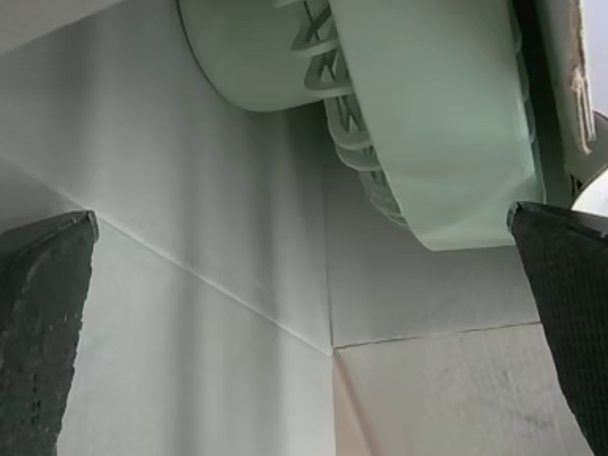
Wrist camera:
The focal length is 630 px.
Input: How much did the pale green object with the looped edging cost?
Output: The photo can't show what it cost, so I can't tell.
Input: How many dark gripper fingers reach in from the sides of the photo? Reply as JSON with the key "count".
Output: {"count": 2}
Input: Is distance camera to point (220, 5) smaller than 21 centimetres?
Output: yes
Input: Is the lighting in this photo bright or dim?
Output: Fairly dim, with soft shadows.
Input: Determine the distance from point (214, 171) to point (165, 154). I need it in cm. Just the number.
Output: 2.1
